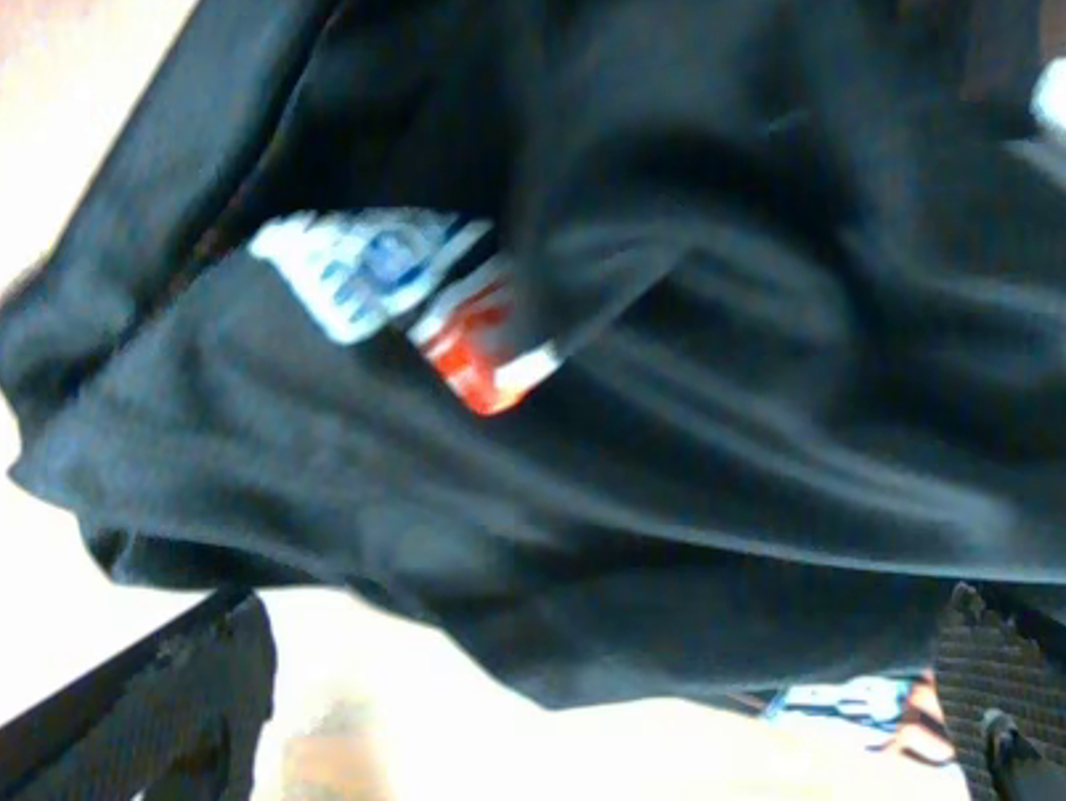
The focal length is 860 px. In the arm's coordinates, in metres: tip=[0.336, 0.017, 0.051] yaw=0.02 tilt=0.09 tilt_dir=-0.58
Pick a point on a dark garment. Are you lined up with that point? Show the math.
Dark garment: at (913, 380)
Where the gripper would land: (577, 360)
Gap right in the picture ≈ 0.058 m
Gap up in the picture ≈ -0.005 m
Picture right, in the arm's axes = (cos(yaw), sin(yaw)) = (cos(0.02), sin(0.02)) = (1.000, 0.020)
Picture up, in the arm's axes = (-sin(yaw), cos(yaw)) = (-0.020, 1.000)
Move = gap right × picture right + gap up × picture up = 0.058 × (1.000, 0.020) + (-0.005) × (-0.020, 1.000) = (0.058, -0.004) m
Goal = tip + move = (0.336, 0.017) + (0.058, -0.004) = (0.394, 0.013) m
Distance to move = √(0.058² + (-0.004)²) = 0.058 m
Lined up (within 0.02 m)? 0.058 ≥ 0.02, so no
